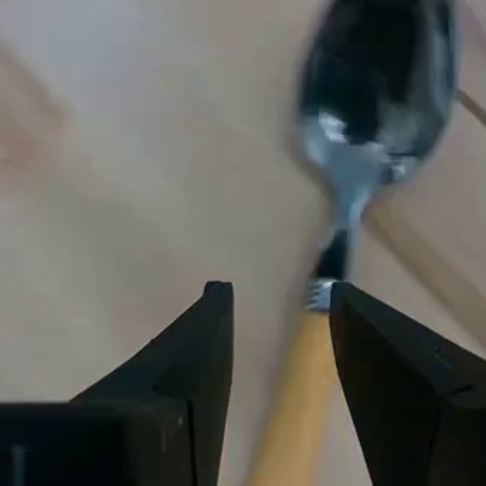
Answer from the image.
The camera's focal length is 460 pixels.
[request] Looking down the gripper's axis, how far ahead of the tips is the orange-handled spoon @ (371,89)? Reply in plain English.
[reply] Measured along the approach axis, the fingertips are short of the orange-handled spoon @ (371,89) by 1.4in.
[request] In the camera on the hand, the orange-handled spoon @ (371,89) is how much up or down from the gripper center line? Reply in plain English.
[reply] In the end effector frame, the vertical misalignment between the approach axis and the orange-handled spoon @ (371,89) is 1.8in up.
[request] How far is the orange-handled spoon @ (371,89) laterally from where the fingertips are? Reply in plain English.
[reply] Centering the tool tip on the orange-handled spoon @ (371,89) calls for a sideways translation of 0.9in right.
